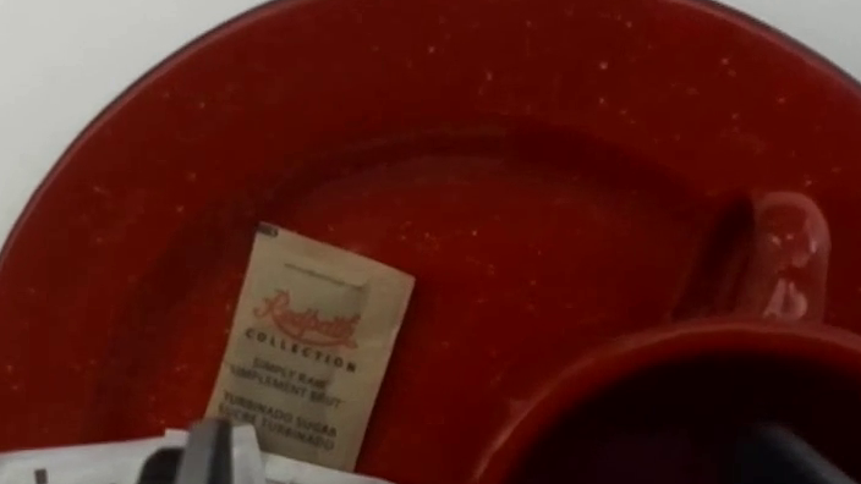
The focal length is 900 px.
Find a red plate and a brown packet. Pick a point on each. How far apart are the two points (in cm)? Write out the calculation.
Red plate: at (495, 121), depth ≈ 21.4 cm
Brown packet: at (322, 298), depth ≈ 23.3 cm
Gap across the image ≈ 5.8 cm
Depth gap = 23.3 - 21.4 = 1.9 cm
Total distance = √(gap across the image² + depth gap²) = √(5.8² + 1.9²) = 6.1 cm
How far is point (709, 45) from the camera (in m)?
0.196
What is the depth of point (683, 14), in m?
0.195
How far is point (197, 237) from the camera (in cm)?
23.4
